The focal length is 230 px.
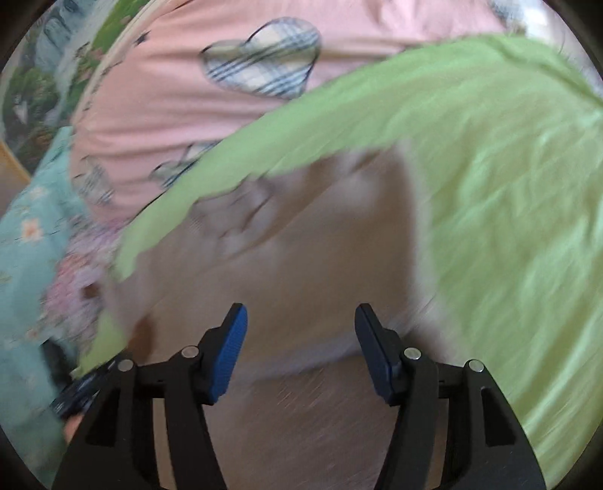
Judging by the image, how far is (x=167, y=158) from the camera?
43.2 cm

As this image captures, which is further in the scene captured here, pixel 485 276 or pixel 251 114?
pixel 251 114

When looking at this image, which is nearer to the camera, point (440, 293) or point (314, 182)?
point (440, 293)

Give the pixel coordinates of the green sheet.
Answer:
[508, 188]

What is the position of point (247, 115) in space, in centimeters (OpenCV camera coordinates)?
(-10.0, -25.5, 38.6)

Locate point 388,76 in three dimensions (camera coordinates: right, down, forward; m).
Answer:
(0.140, -0.269, 0.270)

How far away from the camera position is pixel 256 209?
0.975 ft

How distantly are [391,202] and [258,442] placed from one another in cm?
22.7

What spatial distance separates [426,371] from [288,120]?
38.3 cm

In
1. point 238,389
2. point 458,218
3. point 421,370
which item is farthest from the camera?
point 238,389

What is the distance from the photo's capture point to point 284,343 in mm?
179

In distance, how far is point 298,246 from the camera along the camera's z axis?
0.746 ft

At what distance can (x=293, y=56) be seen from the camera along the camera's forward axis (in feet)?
0.966

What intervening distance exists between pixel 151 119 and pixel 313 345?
19.68 inches

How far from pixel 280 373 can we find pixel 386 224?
14.3 cm

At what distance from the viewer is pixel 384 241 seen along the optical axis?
0.167m

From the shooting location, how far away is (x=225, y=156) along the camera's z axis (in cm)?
39.7

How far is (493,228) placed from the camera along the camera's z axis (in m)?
0.122

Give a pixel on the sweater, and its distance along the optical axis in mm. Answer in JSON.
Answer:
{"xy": [301, 264], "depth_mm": 214}
